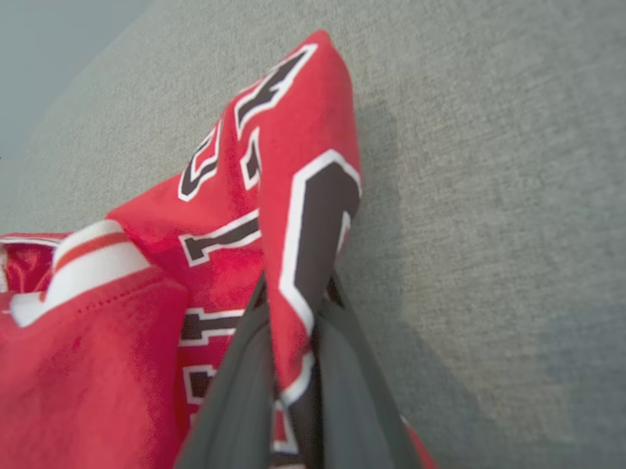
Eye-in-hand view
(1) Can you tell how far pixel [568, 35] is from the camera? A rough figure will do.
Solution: 95mm.
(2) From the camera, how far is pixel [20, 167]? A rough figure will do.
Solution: 336mm.
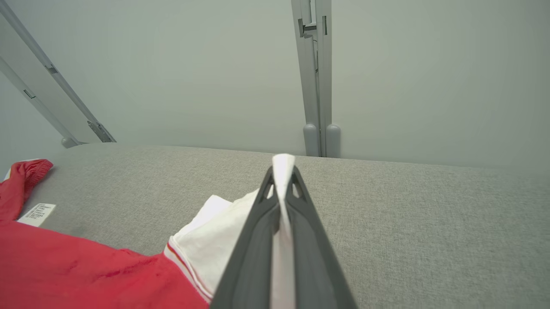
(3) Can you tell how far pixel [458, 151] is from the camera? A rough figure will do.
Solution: 496mm.
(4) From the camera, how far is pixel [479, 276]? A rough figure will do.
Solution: 170mm.
